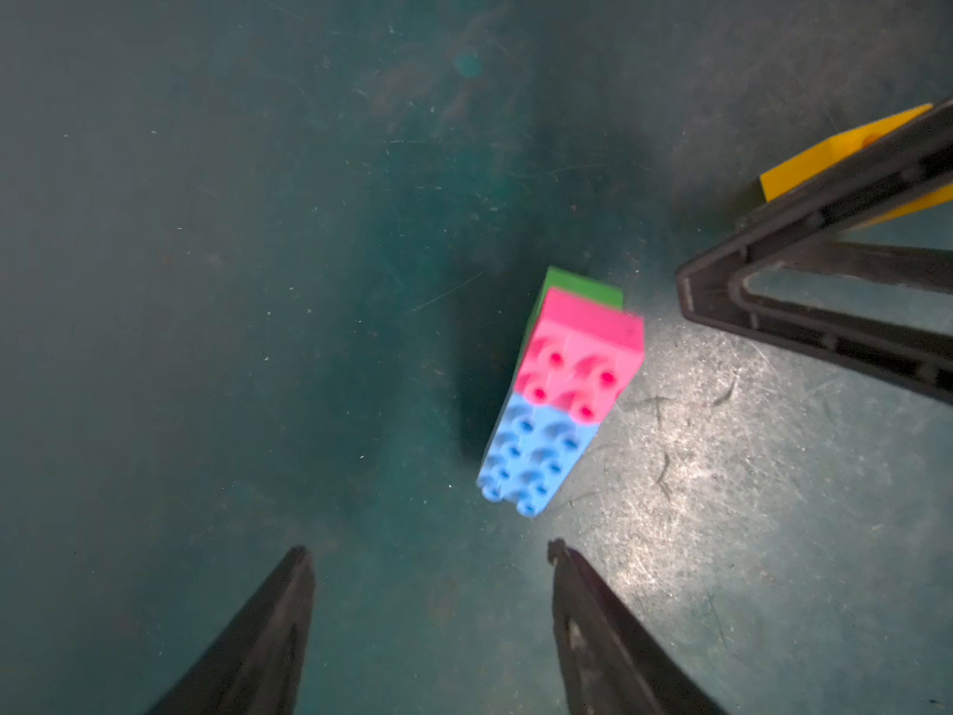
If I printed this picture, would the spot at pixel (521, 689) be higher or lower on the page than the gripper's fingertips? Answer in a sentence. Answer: The spot at pixel (521, 689) is lower in the picture.
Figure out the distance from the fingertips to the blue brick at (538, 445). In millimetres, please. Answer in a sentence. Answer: The blue brick at (538, 445) lies roughly 70 mm from the fingertips.
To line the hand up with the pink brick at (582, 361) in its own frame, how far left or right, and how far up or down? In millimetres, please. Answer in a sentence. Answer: To center the pink brick at (582, 361) on the tool axis, the gripper moves 49 mm right and 25 mm up.
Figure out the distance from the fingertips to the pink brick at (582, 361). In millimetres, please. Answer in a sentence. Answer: The pink brick at (582, 361) lies roughly 77 mm from the fingertips.
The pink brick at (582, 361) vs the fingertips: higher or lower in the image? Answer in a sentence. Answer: The pink brick at (582, 361) is higher in the image.
